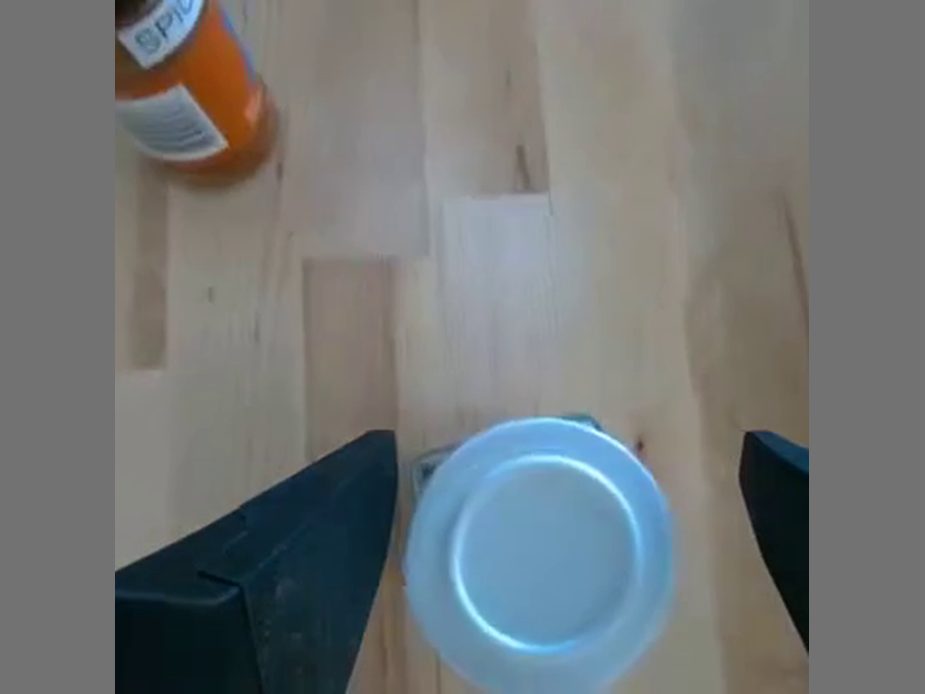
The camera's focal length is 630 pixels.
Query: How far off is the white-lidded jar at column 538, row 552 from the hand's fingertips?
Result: Something like 19 millimetres.
